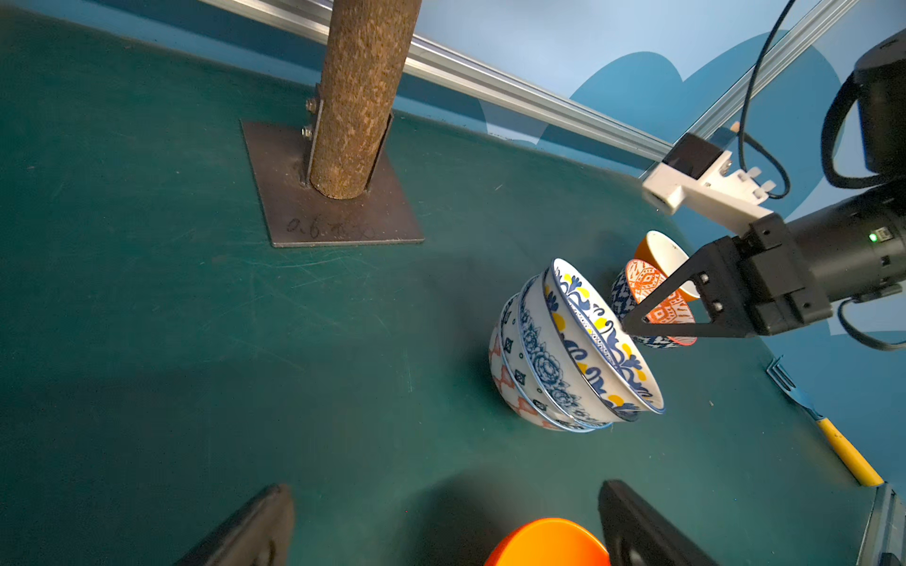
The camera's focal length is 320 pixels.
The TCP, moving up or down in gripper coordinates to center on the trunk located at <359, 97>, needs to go 4.2 inches up.
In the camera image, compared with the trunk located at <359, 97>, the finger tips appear lower.
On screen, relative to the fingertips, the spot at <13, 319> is higher.
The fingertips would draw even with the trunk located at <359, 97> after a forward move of 7.9 inches.
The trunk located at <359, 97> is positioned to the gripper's left.
